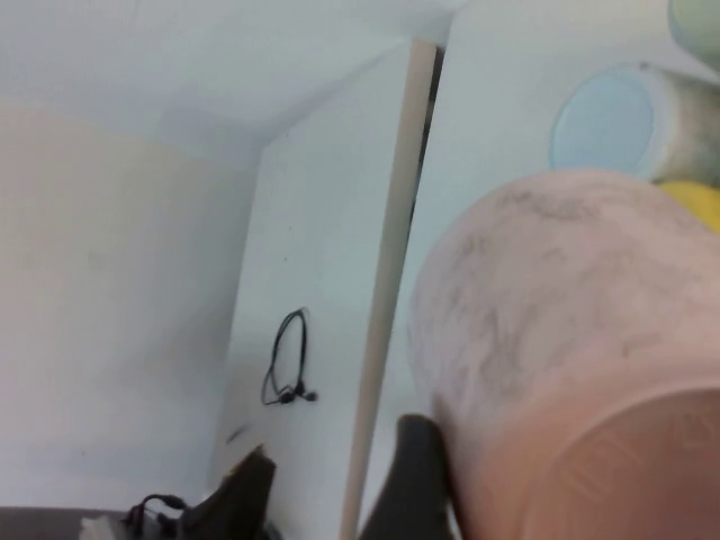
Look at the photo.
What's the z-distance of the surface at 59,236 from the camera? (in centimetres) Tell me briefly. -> Close to 137.9 centimetres.
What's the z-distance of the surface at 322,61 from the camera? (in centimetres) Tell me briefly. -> Close to 92.1 centimetres.
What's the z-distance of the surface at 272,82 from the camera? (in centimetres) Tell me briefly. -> Close to 102.8 centimetres.
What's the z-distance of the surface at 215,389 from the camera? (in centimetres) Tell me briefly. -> Close to 152.0 centimetres.
